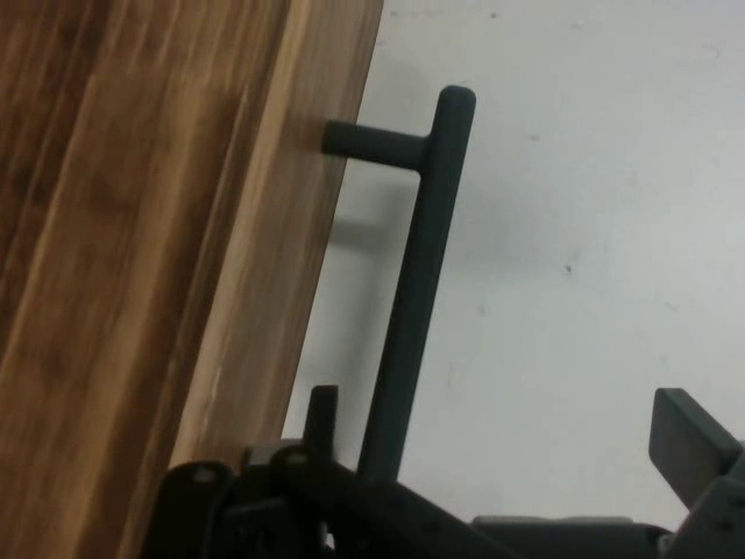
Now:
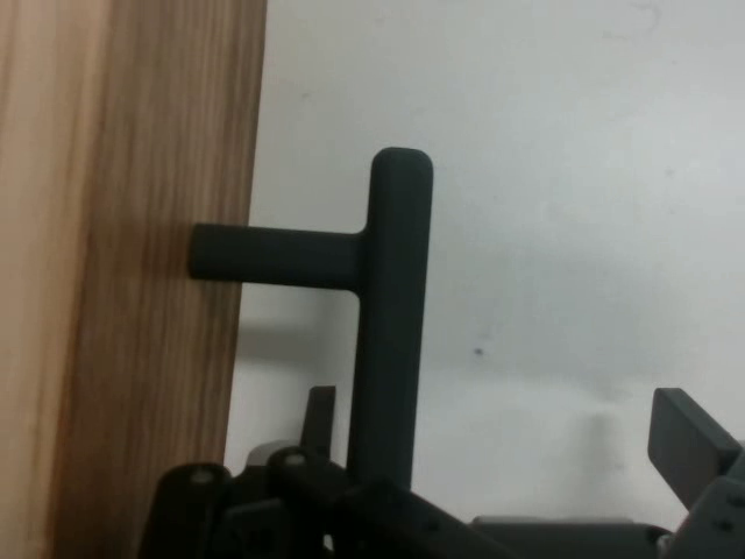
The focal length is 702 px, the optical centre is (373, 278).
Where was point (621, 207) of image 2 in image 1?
[683, 182]
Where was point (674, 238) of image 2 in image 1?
[720, 207]
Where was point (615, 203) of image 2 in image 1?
[679, 178]
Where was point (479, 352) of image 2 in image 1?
[568, 270]
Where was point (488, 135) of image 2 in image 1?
[593, 122]
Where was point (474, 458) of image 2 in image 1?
[557, 341]
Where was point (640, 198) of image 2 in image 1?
[698, 177]
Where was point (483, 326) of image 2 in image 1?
[574, 252]
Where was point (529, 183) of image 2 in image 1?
[618, 158]
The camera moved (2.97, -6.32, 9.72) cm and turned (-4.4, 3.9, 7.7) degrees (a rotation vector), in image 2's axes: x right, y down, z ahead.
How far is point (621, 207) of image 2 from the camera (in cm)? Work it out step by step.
In image 1: (683, 182)
Lens distortion: small
With the camera's turn undone = (683, 182) rotated by (4.4, -3.9, -7.7) degrees = (613, 93)
Shift in y = 93 - 207 = -114 px
Pixels from centre = 93 - 278 = -185 px
Depth = (focal length * move down - pixels from centre * move ahead) / shift = (702 * (-6.32) - (-185) * 9.72) / (-114) = (-4436.64 - (-1798.2)) / (-114) = -2638.44 / (-114) = 23.1 cm
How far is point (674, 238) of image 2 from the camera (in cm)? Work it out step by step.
In image 1: (720, 207)
Lens distortion: small
With the camera's turn undone = (720, 207) rotated by (4.4, -3.9, -7.7) degrees = (651, 113)
Shift in y = 113 - 238 = -125 px
Pixels from centre = 113 - 278 = -165 px
Depth = (focal length * move down - pixels from centre * move ahead) / shift = (702 * (-6.32) - (-165) * 9.72) / (-125) = (-4436.64 - (-1603.8)) / (-125) = -2832.84 / (-125) = 22.7 cm
